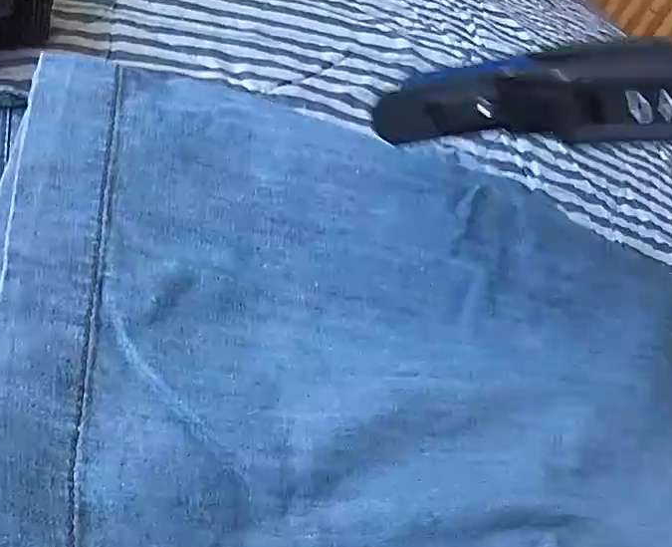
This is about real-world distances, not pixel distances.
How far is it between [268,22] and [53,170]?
252 mm

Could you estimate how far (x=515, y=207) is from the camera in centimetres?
28.1

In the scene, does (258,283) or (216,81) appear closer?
(258,283)

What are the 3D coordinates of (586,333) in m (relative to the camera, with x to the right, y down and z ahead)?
(0.121, 0.021, 0.277)

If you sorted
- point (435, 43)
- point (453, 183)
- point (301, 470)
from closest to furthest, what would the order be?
1. point (301, 470)
2. point (453, 183)
3. point (435, 43)

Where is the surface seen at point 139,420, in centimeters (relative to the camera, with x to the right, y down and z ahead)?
(-5.4, 4.0, 15.9)

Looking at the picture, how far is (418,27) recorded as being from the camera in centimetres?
48.6

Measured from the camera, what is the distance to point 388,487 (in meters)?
0.185

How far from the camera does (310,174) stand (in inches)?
9.32

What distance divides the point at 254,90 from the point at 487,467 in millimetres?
227

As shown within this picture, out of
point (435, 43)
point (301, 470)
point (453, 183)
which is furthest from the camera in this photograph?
point (435, 43)

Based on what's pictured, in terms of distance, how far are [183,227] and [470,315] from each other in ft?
0.387

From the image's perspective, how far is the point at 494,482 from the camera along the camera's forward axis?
203mm

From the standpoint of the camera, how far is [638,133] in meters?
0.136

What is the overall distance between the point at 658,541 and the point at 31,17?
399 mm

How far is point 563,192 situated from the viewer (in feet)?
1.316

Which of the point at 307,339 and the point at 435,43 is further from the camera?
the point at 435,43

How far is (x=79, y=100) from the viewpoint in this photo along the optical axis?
0.666ft

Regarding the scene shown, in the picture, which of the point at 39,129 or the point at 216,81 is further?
the point at 216,81

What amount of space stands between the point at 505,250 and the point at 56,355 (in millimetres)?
195

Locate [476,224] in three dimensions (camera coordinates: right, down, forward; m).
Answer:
(0.062, -0.023, 0.266)

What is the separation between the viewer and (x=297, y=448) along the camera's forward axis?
0.177m

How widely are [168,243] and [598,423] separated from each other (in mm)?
190
